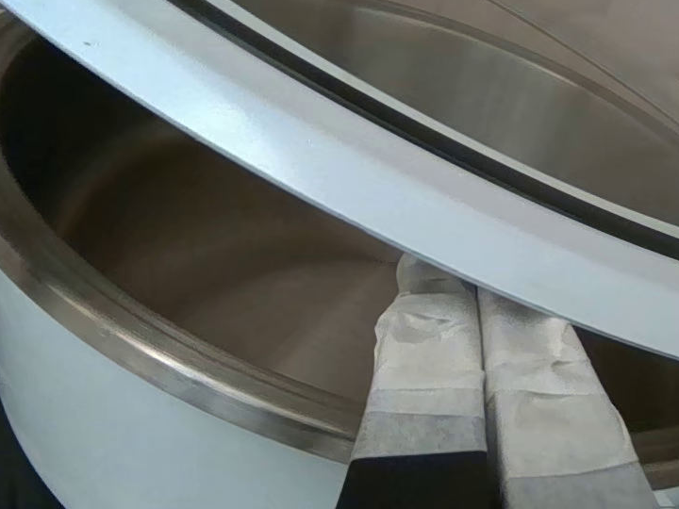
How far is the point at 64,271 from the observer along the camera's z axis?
123mm

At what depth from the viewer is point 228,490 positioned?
0.133 m

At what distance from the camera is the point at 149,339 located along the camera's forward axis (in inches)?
4.60

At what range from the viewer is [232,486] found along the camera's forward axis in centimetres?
13.2

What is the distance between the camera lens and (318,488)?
0.124 meters

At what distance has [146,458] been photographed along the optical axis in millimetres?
140

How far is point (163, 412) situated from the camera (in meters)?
0.128

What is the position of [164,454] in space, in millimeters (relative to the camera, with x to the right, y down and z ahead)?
(-36, 43, 135)

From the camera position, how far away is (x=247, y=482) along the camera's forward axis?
0.129 metres

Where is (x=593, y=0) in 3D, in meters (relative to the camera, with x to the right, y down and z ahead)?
(0.170, -0.171, 0.386)

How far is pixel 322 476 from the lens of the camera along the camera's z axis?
0.396 feet
